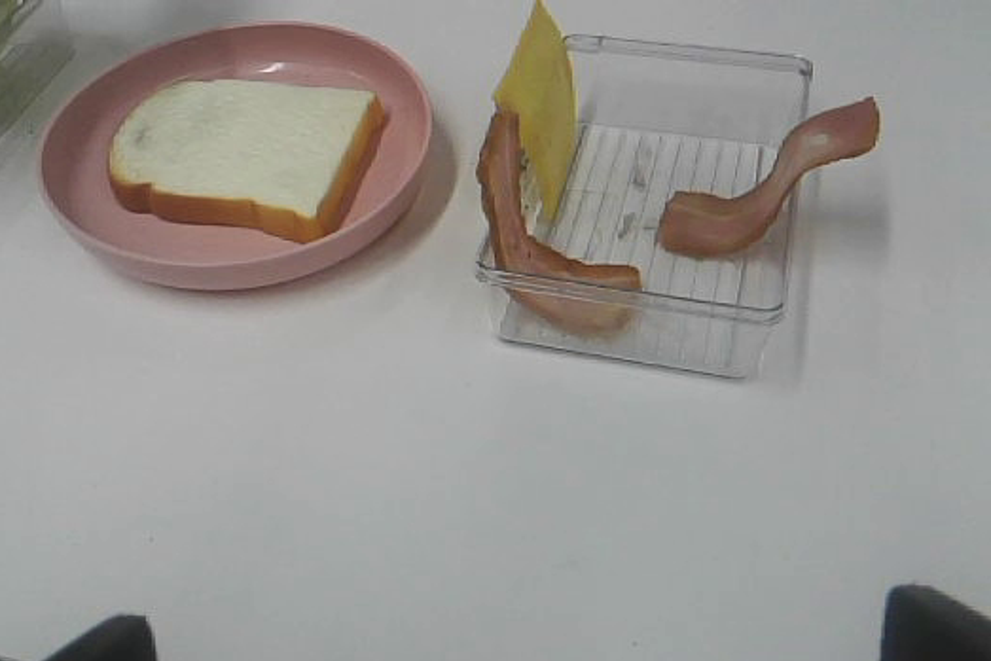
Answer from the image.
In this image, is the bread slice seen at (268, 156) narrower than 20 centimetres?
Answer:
Yes
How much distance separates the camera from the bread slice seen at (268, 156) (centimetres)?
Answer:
Approximately 48.4 centimetres
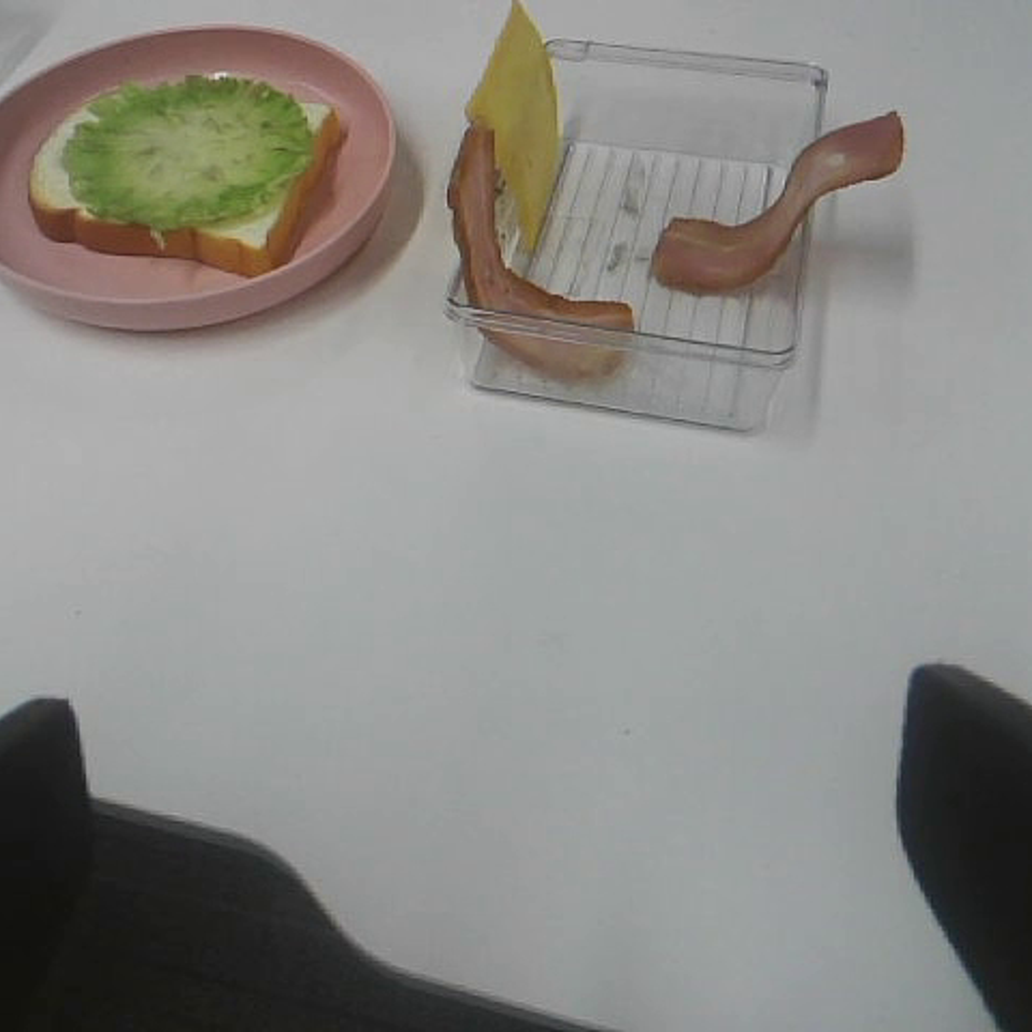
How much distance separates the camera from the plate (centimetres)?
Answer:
Approximately 47.3 centimetres
